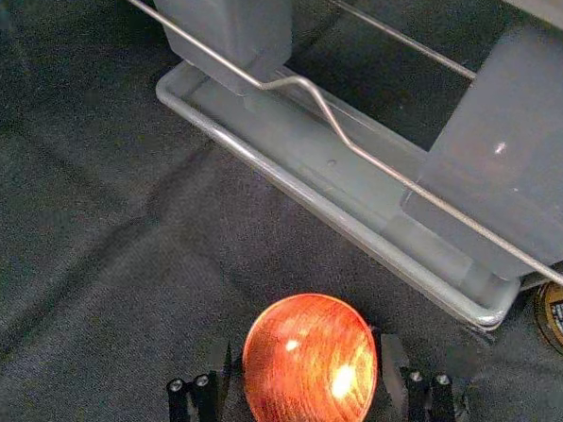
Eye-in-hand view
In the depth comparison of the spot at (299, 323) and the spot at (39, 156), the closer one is the spot at (299, 323).
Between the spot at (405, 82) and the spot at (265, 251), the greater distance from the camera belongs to the spot at (405, 82).
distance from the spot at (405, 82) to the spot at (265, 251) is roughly 16 cm
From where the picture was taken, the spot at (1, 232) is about 22 cm away.
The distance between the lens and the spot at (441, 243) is 20 cm.
